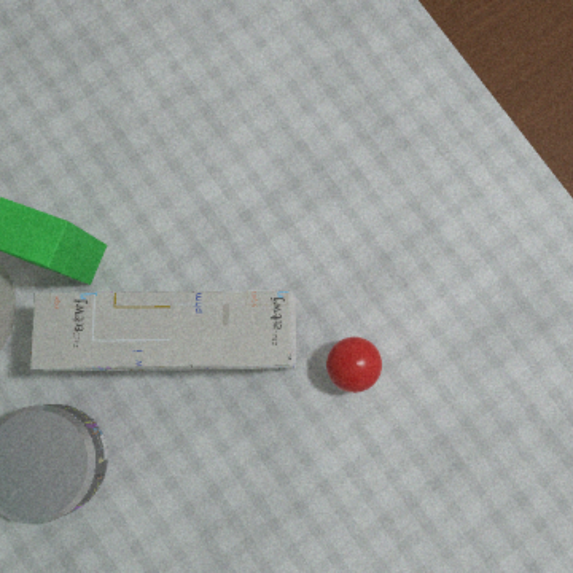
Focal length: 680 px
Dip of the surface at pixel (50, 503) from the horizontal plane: 0°
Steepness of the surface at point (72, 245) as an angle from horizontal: 90°
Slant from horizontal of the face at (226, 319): 0°
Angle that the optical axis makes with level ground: 80°
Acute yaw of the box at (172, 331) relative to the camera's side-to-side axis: 0°
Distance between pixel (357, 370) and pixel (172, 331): 135 millimetres
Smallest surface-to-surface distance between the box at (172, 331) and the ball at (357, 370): 25 millimetres
